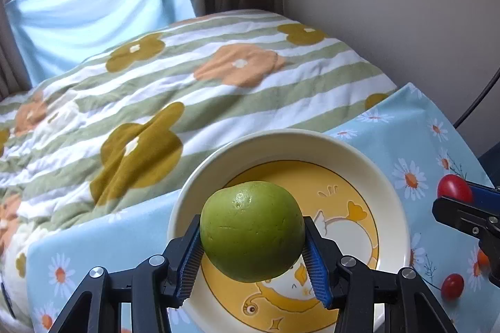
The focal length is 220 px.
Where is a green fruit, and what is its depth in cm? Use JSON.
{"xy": [252, 223], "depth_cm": 8.3}
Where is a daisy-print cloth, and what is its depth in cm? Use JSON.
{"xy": [400, 141], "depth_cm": 24.6}
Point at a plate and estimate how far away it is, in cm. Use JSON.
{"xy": [273, 322], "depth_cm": 13.4}
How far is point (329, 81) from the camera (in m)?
0.57
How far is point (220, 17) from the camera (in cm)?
82.9
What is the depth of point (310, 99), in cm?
54.5
